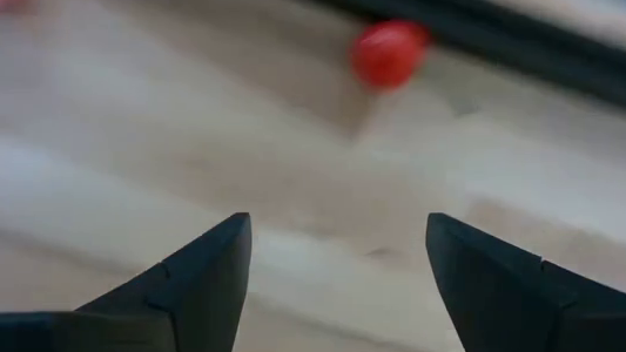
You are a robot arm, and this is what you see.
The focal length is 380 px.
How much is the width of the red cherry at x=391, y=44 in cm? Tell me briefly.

3.0 cm, roughly.

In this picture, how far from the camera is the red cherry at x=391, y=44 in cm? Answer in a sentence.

The depth is 14.7 cm.

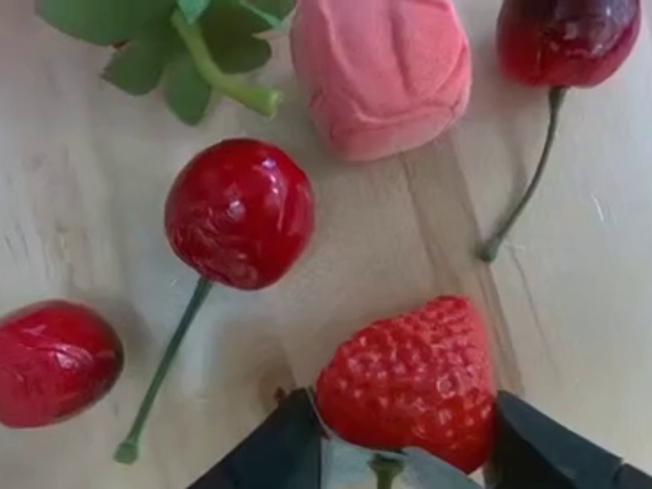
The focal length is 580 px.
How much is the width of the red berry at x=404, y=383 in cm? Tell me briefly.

2.7 cm, roughly.

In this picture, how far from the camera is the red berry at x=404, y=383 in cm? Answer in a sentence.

The depth is 9.2 cm.

